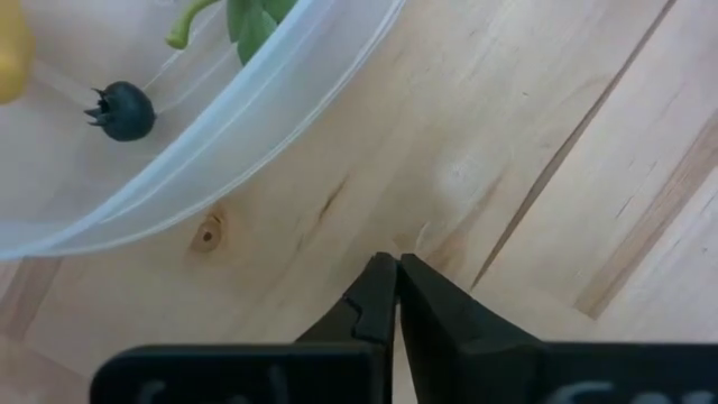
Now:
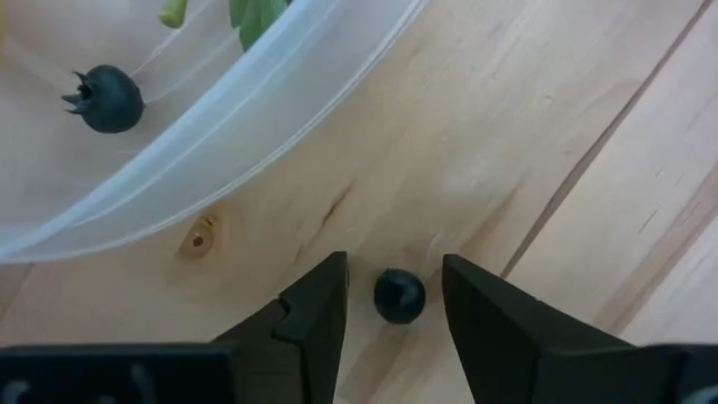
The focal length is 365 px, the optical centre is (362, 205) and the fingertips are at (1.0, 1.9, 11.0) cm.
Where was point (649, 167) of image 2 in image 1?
[622, 157]
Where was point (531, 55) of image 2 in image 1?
[507, 55]
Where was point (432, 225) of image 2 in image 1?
[421, 215]
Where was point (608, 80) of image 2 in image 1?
[581, 75]
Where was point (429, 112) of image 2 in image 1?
[413, 112]
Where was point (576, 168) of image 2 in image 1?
[553, 160]
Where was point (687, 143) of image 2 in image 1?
[658, 132]
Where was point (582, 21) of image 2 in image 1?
[555, 21]
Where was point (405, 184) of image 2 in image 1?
[395, 178]
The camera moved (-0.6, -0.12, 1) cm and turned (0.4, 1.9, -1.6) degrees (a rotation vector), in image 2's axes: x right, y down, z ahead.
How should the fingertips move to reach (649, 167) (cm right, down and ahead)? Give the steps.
Same point in image 1: (622, 157)
Lens distortion: small
With the camera's turn undone = (622, 157) rotated by (-0.4, -1.9, 1.6) degrees = (605, 168)
Disparity in x = 605 - 649 = -44 px
Pixels from centre = 605 - 362 = 243 px
Depth = (focal length * move right - pixels from centre * move ahead) / disparity = (365 * (-0.6) - 243 * 1) / (-44) = (-219 - 243) / (-44) = -462 / (-44) = 10.5 cm
Right of the camera = (x - centre x) * depth / focal length = (649 - 362) * 10.5 / 365 = 8.3 cm
Down from the camera = (y - centre y) * depth / focal length = (167 - 205) * 10.5 / 365 = -1.1 cm
From the fingertips = (right, down, depth) - fingertips = (8.3, -1.1, 10.5) - (1.0, 1.9, 11.0) = (7.3, -3.0, -0.5) cm
Between the fingers? no
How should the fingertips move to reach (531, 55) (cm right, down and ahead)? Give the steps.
Same point in image 1: (507, 55)
Lens distortion: small
With the camera's turn undone = (507, 55) rotated by (-0.4, -1.9, 1.6) degrees = (497, 64)
Disparity in x = 497 - 531 = -34 px
Pixels from centre = 497 - 362 = 135 px
Depth = (focal length * move right - pixels from centre * move ahead) / disparity = (365 * (-0.6) - 135 * 1) / (-34) = (-219 - 135) / (-34) = -354 / (-34) = 10.4 cm
Right of the camera = (x - centre x) * depth / focal length = (531 - 362) * 10.4 / 365 = 4.8 cm
Down from the camera = (y - centre y) * depth / focal length = (55 - 205) * 10.4 / 365 = -4.3 cm
From the fingertips = (right, down, depth) - fingertips = (4.8, -4.3, 10.4) - (1.0, 1.9, 11.0) = (3.8, -6.2, -0.6) cm
Between the fingers? no
